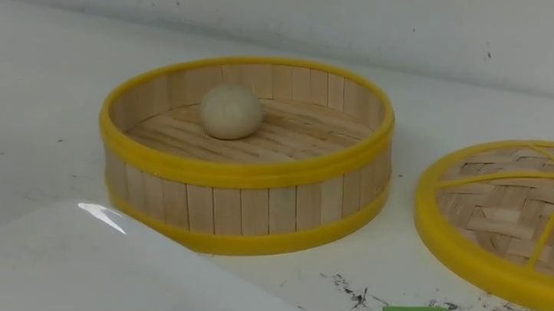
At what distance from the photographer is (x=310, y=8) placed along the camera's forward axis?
2.703 feet

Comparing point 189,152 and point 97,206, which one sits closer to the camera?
point 97,206

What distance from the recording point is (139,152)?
464 mm

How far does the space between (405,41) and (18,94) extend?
1.348 feet

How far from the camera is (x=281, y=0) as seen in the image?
0.837m

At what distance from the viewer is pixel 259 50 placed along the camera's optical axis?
0.854 metres

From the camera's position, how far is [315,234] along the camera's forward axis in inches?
18.54

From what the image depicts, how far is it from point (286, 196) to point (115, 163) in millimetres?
127

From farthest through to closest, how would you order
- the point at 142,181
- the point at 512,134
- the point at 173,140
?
the point at 512,134 → the point at 173,140 → the point at 142,181

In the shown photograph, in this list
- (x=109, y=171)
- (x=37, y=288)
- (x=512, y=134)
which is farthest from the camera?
(x=512, y=134)

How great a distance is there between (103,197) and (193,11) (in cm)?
43.1

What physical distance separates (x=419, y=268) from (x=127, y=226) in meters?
0.194

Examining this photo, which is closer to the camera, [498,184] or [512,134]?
[498,184]

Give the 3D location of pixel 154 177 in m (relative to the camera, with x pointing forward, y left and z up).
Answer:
(0.462, 0.080, -0.015)

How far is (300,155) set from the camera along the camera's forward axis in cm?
53.7

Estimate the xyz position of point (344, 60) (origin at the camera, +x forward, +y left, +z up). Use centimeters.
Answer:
(82.5, -8.0, 11.1)

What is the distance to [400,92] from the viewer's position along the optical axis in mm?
741

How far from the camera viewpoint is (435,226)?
1.526 ft

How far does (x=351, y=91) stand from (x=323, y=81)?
31 mm

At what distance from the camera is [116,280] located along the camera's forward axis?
1.434 ft

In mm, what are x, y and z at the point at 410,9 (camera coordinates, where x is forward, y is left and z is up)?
(761, -145, 158)

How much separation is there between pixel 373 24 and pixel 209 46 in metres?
0.206
